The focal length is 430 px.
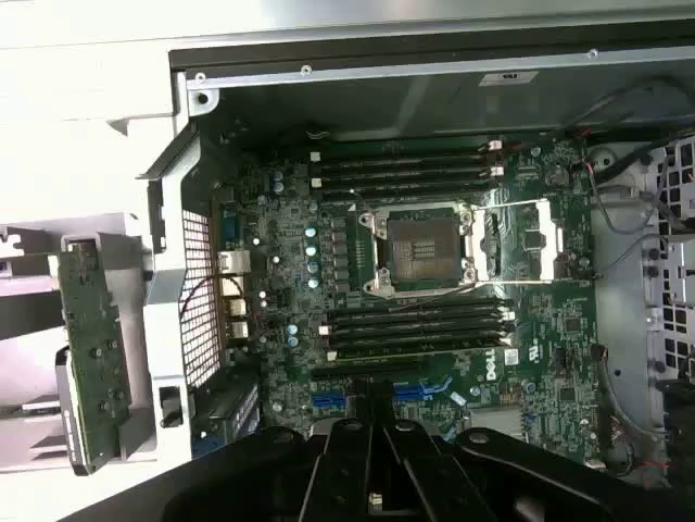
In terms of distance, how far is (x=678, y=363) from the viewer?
13.78 inches

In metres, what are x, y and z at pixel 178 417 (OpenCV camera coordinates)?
(-0.080, 0.072, 0.203)

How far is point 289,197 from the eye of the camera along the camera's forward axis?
349 millimetres

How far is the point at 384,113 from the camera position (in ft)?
0.91

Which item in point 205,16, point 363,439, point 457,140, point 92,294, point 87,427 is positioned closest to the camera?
point 363,439

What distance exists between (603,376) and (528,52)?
0.28 meters

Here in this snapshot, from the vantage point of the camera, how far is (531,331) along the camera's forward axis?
355 millimetres

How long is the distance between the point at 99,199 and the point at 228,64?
23.2 cm

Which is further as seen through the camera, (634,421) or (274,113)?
(634,421)

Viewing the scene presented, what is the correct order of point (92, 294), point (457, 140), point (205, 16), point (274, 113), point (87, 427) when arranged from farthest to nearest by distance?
point (457, 140) → point (92, 294) → point (87, 427) → point (274, 113) → point (205, 16)

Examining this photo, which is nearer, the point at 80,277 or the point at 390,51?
the point at 390,51

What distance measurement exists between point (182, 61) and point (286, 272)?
185mm

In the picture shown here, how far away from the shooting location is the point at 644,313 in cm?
37.2

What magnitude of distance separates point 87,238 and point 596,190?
398mm

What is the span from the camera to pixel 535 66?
0.21 metres

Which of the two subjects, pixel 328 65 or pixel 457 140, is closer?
pixel 328 65

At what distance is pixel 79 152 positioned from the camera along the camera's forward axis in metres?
0.36

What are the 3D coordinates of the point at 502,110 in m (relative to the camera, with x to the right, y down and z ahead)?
(0.108, -0.108, 0.293)

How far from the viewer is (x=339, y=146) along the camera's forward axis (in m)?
0.34

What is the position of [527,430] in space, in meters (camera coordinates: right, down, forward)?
(0.151, 0.137, 0.355)

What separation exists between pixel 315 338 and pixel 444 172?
0.17 metres

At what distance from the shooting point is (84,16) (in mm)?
194

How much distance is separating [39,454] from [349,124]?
0.36 m
